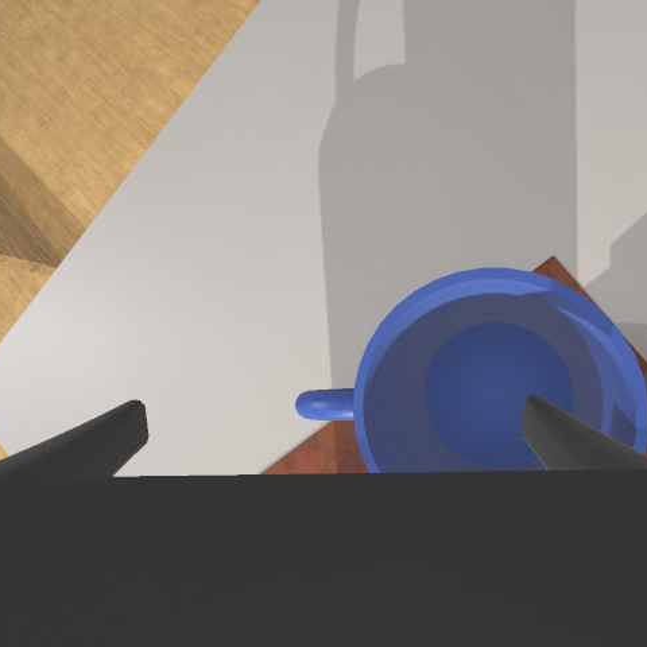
Prompt: How much does the wrist need to advance for the fingertips to be even with the mug located at column 484, row 375?
Response: I'd say 95 mm.

Prompt: Could you work out how far sideways the hand needs to shift to line up with the spot at column 355, row 370?
Response: My estimate is 2 mm to the right.

Prompt: my fingertips and the spot at column 488, row 314, less than 200 mm apart? (Y/N)
Response: Y

Prompt: Sideways adjustment for the spot at column 167, row 457?
Response: Something like 111 mm to the left.

Prompt: Is the mug located at column 484, row 375 right of the gripper or left of it?
Response: The answer is right.

Prompt: How far is the spot at column 167, row 457 beyond where the jaws currently end, along the gripper axis?
Response: Roughly 132 mm.

Prompt: How far is the spot at column 167, row 457 displaced vertically from the end effector's aim, in the end effector frame?
Response: Just 84 mm down.

Prompt: how far in front of the tool tip is the spot at column 355, row 370, along the approach
Response: Roughly 119 mm.

